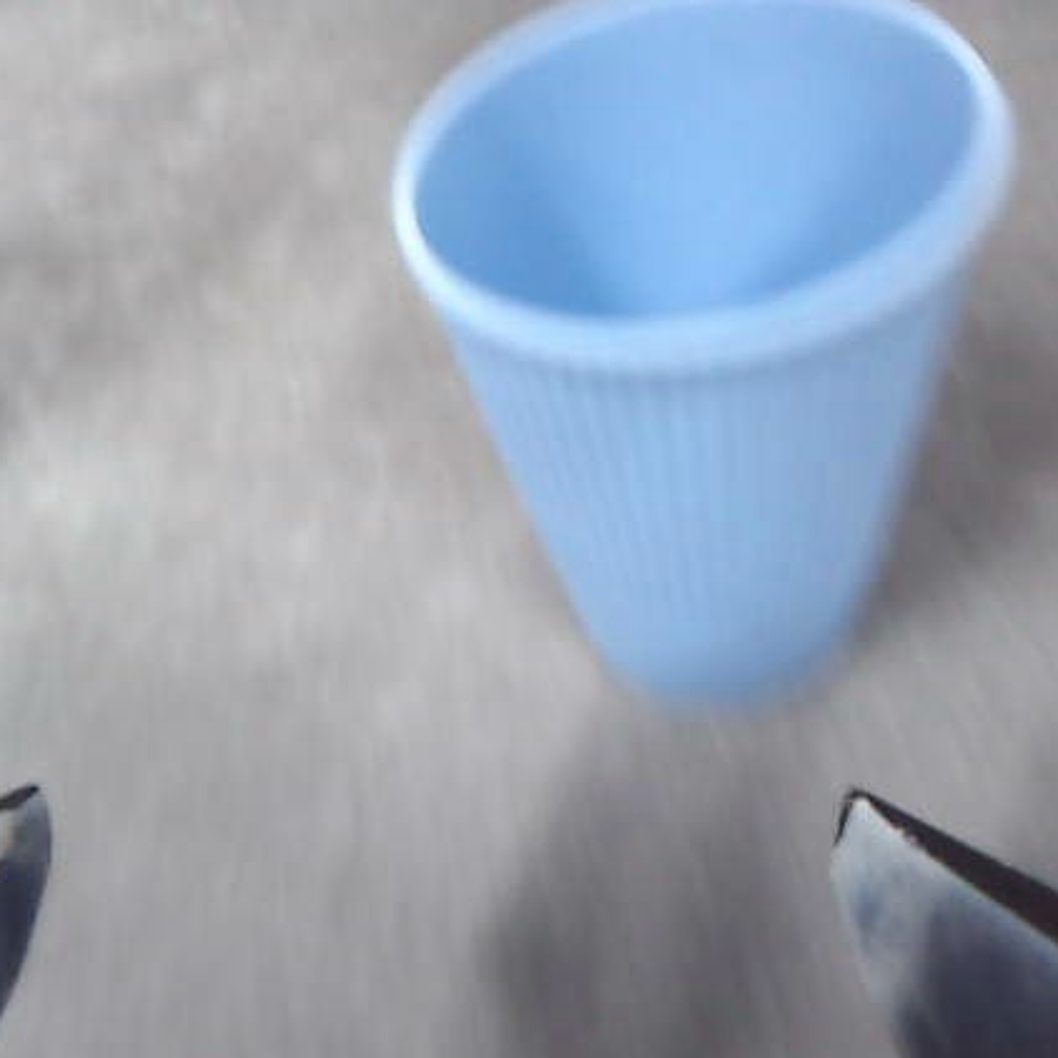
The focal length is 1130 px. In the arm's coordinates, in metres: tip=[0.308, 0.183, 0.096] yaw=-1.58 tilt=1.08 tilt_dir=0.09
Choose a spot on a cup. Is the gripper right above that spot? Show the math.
Cup: pixel (693, 224)
Where the gripper would land: (533, 1053)
Gap right in the image ≈ 0.044 m
Gap up in the image ≈ 0.120 m
Image right, in the arm's axes = (cos(yaw), sin(yaw)) = (cos(-1.58), sin(-1.58)) = (-0.009, -1.000)
Image up, in the arm's axes = (-sin(yaw), cos(yaw)) = (1.000, -0.009)
Move = gap right × image right + gap up × image up = 0.044 × (-0.009, -1.000) + 0.120 × (1.000, -0.009) = (0.120, -0.045) m
Target = tip + move = (0.308, 0.183) + (0.120, -0.045) = (0.428, 0.138) m
Length of the move = √(0.120² + (-0.045)²) = 0.128 m
Lined up (within 0.02 m)? 0.128 ≥ 0.02, so no
